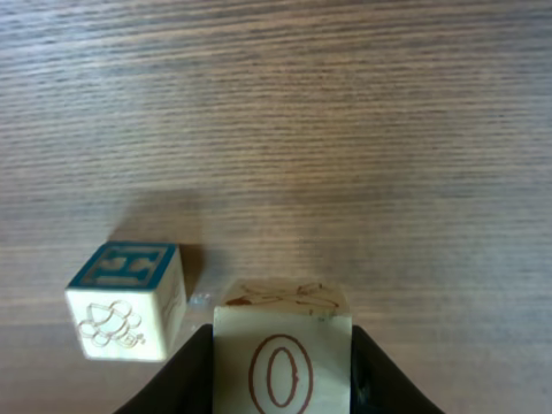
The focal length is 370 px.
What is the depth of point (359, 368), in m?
0.08
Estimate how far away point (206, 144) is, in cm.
12.7
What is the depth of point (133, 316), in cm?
12.1
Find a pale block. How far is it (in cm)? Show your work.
Location: (125, 292)
Edges: (67, 301), (185, 301)
Size in the image = 185 - 67 = 118 px
Physical size ≈ 4.0 cm
Depth = focal length × physical size / size in the image = 370 × 4.0 / 118 = 12.5 cm
